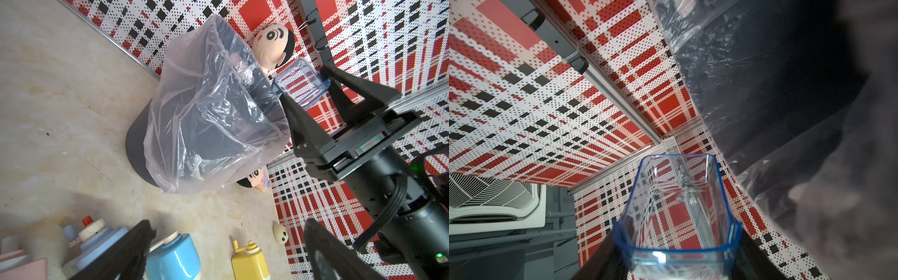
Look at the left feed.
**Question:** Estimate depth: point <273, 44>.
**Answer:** 0.401 metres

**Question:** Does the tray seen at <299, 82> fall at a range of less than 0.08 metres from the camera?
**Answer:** no

